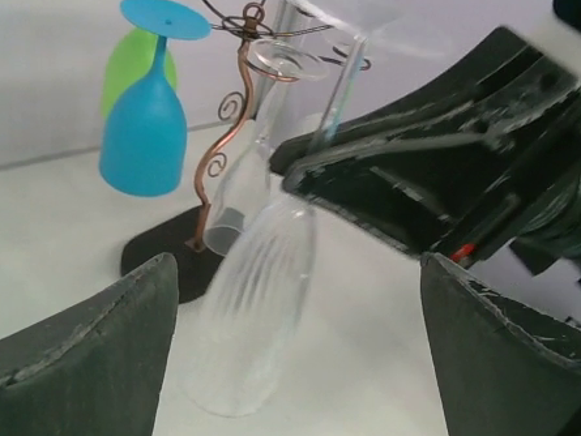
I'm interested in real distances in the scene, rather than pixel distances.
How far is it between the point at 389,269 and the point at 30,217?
0.516 m

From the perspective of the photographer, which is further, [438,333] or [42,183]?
[42,183]

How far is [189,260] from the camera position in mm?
667

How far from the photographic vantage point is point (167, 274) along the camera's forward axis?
0.138m

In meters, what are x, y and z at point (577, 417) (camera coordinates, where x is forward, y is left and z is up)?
(0.064, -0.037, -0.025)

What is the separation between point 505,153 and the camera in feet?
0.668

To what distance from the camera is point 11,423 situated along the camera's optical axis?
67 mm

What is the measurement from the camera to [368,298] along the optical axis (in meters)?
0.727

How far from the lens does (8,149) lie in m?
0.756

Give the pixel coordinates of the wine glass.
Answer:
(269,274)

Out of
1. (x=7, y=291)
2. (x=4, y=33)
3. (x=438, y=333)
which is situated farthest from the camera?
(x=4, y=33)

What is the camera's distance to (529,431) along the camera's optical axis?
0.078m

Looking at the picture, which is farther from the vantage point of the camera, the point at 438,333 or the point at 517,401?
the point at 438,333

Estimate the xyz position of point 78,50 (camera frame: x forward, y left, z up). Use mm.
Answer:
(741, 309, 245)

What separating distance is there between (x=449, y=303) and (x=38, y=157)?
31.80 inches

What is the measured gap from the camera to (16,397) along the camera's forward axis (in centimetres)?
6.7

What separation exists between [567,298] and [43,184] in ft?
2.702

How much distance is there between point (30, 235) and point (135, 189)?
0.242 m
